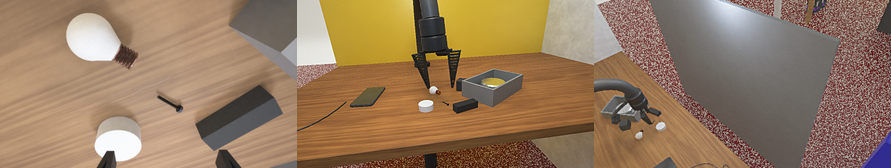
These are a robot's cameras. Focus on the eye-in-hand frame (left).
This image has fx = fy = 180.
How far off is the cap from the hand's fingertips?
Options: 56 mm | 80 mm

56 mm

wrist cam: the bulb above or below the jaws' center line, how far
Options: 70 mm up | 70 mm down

70 mm up

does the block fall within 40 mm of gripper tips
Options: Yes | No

No

